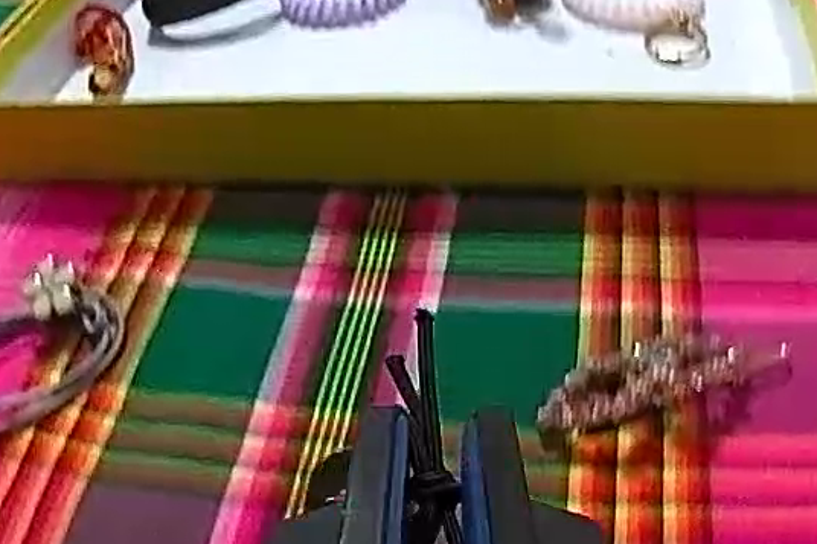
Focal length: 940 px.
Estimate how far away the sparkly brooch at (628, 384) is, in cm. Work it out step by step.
Real size: about 5.1 cm
Opposite edges: (538, 411), (749, 349)
Apparent size = sqrt((749 - 538)^2 + (411 - 349)^2) = 220 px
Distance from the camera = focal length * real size / apparent size = 940 * 5.1 / 220 = 21.8 cm
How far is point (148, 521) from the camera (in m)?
0.199
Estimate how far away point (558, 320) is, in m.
0.233
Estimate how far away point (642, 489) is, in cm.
19.2
